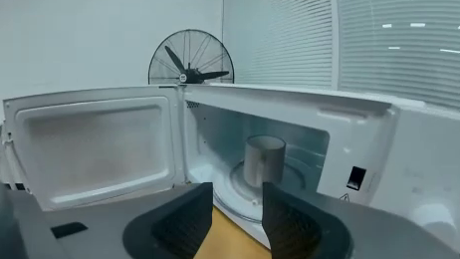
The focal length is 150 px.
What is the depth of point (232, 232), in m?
0.231
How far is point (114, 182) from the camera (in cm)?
24.0
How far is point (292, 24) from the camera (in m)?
0.789
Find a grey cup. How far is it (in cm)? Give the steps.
Pixel: (265, 159)
Endpoints: (244, 162), (283, 166)
Size in the image = sqrt((283 - 244)^2 + (166 - 162)^2) = 39 px
Actual size: about 7.5 cm
Depth = focal length * actual size / size in the image = 150 * 7.5 / 39 = 28.8 cm
